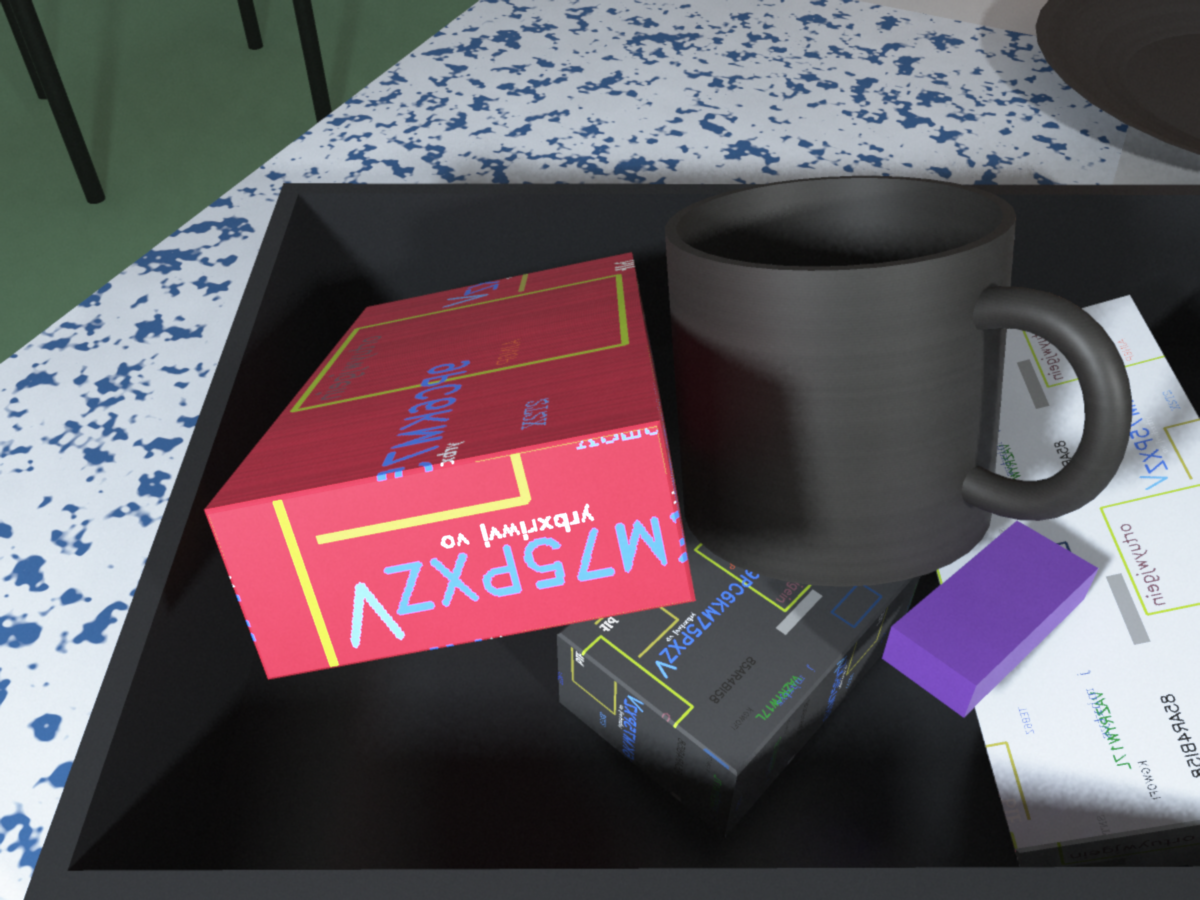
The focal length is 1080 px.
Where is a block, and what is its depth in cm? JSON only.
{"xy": [988, 616], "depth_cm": 27.3}
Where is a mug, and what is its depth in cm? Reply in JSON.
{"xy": [864, 377], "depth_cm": 25.3}
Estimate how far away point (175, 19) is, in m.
2.121
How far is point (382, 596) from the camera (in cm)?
21.7
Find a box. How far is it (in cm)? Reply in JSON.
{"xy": [461, 477], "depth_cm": 20.8}
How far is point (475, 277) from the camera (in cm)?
41.6
